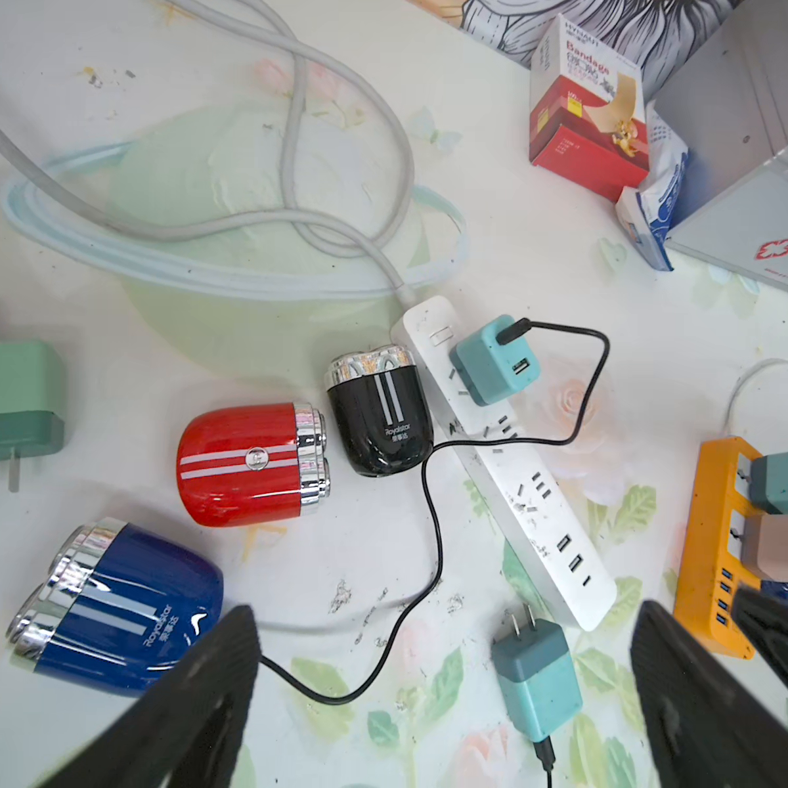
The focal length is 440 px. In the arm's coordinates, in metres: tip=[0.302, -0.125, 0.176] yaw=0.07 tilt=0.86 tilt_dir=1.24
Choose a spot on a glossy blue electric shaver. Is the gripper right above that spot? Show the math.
Glossy blue electric shaver: at (121, 615)
Where the gripper would land: (325, 569)
Gap right in the picture ≈ -0.085 m
Gap up in the picture ≈ -0.011 m
Picture right, in the arm's axes = (cos(yaw), sin(yaw)) = (cos(0.07), sin(0.07)) = (0.998, 0.070)
Picture up, in the arm's axes = (-sin(yaw), cos(yaw)) = (-0.070, 0.998)
Move = gap right · picture right + gap up · picture up = -0.085 · (0.998, 0.070) + (-0.011) · (-0.070, 0.998) = (-0.084, -0.017) m
Goal = tip + move = (0.302, -0.125) + (-0.084, -0.017) = (0.218, -0.142) m
Distance to move = √((-0.084)² + (-0.017)²) = 0.086 m
Lined up (within 0.02 m)? 0.086 ≥ 0.02, so no
